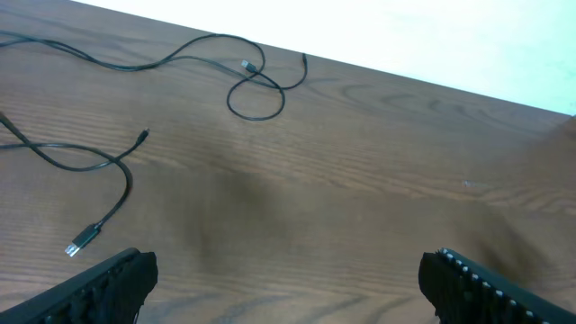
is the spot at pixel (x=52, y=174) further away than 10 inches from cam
Yes
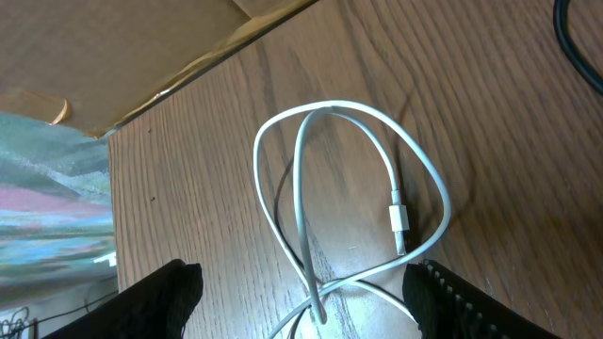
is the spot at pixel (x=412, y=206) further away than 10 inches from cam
No
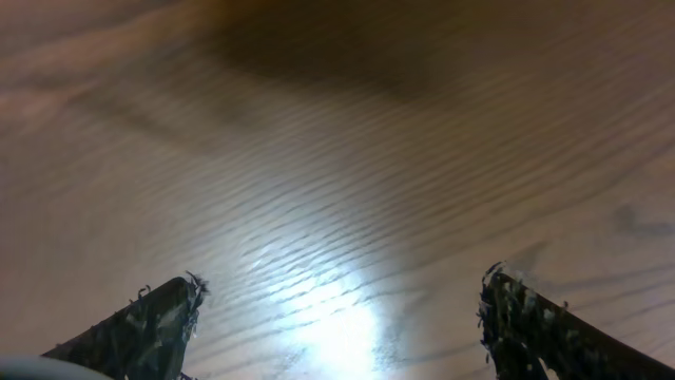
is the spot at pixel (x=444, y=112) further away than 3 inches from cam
Yes
